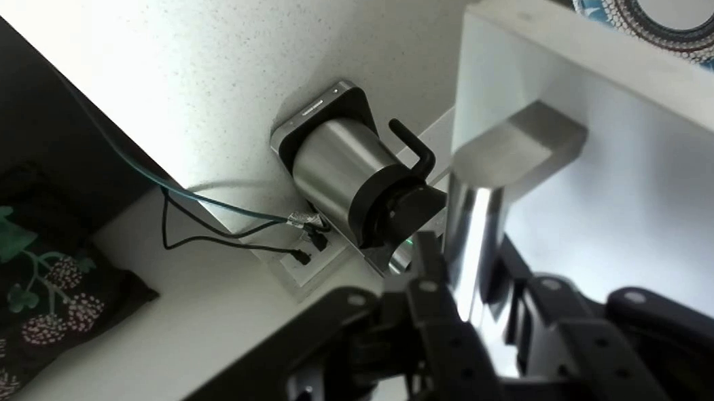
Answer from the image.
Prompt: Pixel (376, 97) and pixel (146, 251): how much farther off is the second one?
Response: About 20.6cm.

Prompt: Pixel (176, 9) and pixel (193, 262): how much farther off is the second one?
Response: About 46.2cm.

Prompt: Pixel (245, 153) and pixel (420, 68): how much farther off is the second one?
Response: About 14.2cm.

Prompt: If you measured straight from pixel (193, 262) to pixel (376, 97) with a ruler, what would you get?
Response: About 51.5cm.

